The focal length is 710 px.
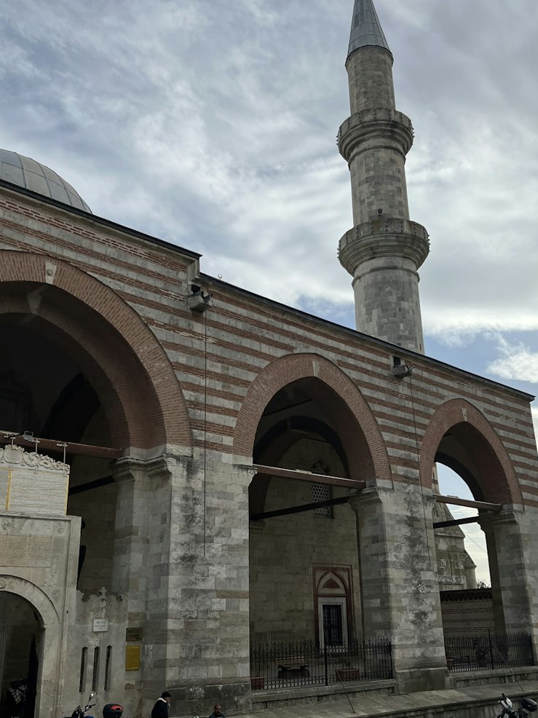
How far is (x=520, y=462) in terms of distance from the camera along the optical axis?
61.2 feet

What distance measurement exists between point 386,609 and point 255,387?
5232 millimetres

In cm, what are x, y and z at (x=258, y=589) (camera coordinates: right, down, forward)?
(-25, 582, 1785)

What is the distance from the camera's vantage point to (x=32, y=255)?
1101 cm

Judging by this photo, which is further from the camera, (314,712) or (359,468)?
(359,468)

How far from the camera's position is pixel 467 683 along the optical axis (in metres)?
14.8

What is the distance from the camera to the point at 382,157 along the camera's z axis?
2473 centimetres

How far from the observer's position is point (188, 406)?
1204 cm

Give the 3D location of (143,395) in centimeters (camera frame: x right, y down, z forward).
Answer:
(-209, 61, 1193)

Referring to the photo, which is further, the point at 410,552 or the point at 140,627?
the point at 410,552

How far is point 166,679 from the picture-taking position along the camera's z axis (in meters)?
10.4

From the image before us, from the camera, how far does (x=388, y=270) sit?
23796 millimetres

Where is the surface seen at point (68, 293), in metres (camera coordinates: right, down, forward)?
(-3.16, -1.03, 11.30)

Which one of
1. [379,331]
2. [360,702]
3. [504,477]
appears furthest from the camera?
[379,331]

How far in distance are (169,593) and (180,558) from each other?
561 millimetres

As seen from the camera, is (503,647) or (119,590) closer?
(119,590)

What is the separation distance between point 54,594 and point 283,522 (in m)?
9.57

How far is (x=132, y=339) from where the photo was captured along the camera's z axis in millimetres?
11714

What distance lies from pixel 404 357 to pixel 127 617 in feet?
28.7

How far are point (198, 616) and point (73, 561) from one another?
2.17m

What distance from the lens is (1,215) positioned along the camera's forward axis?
10.8 m

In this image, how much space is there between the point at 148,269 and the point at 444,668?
9915 mm

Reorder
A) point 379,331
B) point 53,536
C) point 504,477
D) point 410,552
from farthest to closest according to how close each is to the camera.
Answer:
point 379,331 → point 504,477 → point 410,552 → point 53,536
